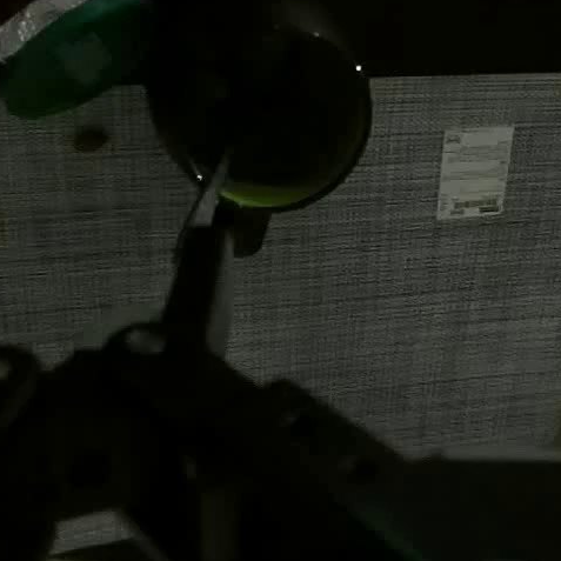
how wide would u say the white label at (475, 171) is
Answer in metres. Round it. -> Probably around 0.05 m.
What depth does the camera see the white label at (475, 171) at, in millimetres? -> Around 537 mm.
